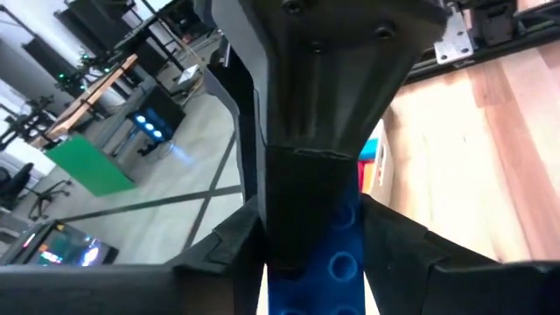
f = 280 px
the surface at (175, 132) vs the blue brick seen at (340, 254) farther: The surface at (175, 132).
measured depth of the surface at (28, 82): 153.8 inches.
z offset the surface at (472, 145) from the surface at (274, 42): 11.8 inches.
